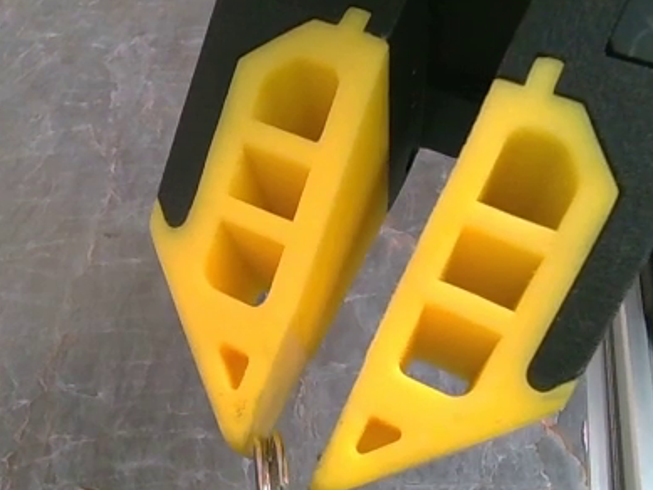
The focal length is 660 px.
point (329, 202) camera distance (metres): 0.093
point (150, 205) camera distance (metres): 0.348
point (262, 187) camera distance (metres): 0.104
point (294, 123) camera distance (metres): 0.104
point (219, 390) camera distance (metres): 0.095
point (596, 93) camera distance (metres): 0.086
